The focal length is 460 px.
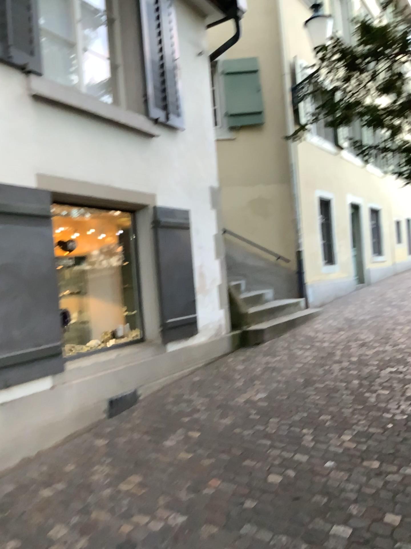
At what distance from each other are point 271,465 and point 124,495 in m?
0.94

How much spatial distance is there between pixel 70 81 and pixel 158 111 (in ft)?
3.16

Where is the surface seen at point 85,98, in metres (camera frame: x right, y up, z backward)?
(-1.05, 1.49, -4.04)

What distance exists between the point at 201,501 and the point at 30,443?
1476 millimetres

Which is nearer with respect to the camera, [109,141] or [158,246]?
[109,141]

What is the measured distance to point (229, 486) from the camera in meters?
2.74

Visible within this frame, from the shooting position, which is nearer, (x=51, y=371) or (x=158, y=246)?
(x=51, y=371)

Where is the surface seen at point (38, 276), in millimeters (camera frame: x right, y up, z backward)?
(-1269, -62, -3506)

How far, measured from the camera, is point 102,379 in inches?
158

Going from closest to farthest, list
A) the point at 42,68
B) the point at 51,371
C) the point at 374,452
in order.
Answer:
the point at 374,452, the point at 51,371, the point at 42,68

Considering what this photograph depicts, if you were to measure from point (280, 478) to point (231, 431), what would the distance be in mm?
800

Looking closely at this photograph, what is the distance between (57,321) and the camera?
3631 mm

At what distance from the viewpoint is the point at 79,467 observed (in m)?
3.15

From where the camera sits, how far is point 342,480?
2725 mm

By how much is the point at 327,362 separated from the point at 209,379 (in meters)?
1.28

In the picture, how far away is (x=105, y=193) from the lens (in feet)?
14.0

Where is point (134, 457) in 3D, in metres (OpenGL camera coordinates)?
(-0.49, -1.32, -3.23)

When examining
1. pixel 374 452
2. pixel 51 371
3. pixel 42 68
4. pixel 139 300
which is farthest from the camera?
pixel 139 300

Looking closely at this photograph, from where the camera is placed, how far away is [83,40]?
14.4ft

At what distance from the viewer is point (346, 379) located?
14.5ft

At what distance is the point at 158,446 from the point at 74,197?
2.21 meters

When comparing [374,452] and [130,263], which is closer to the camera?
[374,452]

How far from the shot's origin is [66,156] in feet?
12.7
